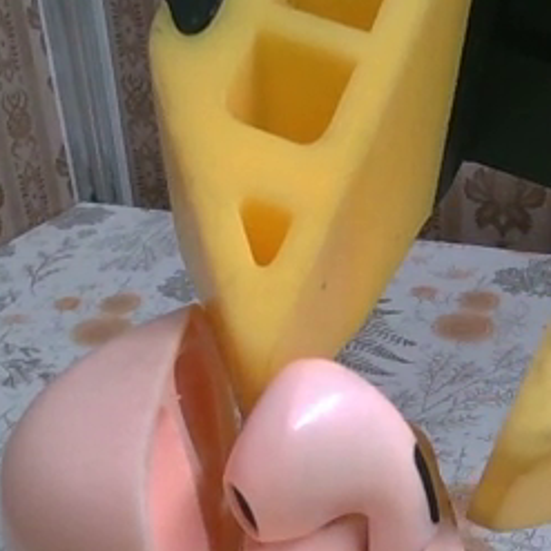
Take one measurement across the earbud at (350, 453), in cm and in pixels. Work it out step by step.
True size ≈ 1.4 cm
Edge pixels: (312, 534), (380, 393)
Apparent size = sqrt((380 - 312)^2 + (534 - 393)^2) = 157 px
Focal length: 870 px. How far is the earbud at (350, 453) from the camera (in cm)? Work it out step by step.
Distance from the camera = focal length * true size / apparent size = 870 * 1.4 / 157 = 7.8 cm
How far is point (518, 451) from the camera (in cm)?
7.1
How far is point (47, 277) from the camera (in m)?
0.66
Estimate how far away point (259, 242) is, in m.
0.08
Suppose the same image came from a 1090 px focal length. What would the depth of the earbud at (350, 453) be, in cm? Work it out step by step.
Distance from the camera = focal length * true size / apparent size = 1090 * 1.4 / 157 = 9.7 cm
